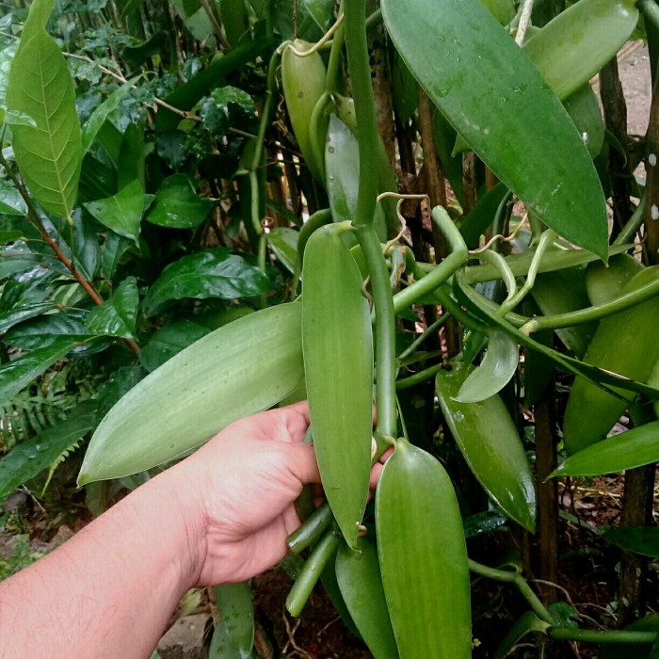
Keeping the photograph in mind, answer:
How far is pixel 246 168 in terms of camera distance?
0.80 m

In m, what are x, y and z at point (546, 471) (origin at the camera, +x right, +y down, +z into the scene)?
(0.24, 0.16, 0.64)

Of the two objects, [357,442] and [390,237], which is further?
[390,237]

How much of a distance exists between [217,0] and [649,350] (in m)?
0.66

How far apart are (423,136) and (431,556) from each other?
47 centimetres

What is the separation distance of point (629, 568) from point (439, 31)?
59cm

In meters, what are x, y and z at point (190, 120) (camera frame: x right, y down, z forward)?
(-0.20, -0.30, 0.83)

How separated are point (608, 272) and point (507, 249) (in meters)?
0.18

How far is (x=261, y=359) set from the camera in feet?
1.23

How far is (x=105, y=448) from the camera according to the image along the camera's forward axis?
346 mm

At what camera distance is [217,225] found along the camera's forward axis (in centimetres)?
104

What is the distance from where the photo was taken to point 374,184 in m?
0.35

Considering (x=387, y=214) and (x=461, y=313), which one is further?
(x=387, y=214)

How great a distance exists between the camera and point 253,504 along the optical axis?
1.54ft

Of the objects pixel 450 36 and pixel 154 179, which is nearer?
pixel 450 36

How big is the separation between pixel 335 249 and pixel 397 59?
1.31 feet

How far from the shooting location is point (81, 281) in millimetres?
629

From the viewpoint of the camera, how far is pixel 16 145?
0.51 m

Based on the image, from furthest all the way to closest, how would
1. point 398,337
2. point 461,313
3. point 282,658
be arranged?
point 282,658 > point 398,337 > point 461,313

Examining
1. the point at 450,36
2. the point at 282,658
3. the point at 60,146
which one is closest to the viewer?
the point at 450,36

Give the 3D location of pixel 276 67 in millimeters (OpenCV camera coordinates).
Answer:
(-66, -324, 707)

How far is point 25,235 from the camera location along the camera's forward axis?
619mm

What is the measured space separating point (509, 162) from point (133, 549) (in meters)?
0.38
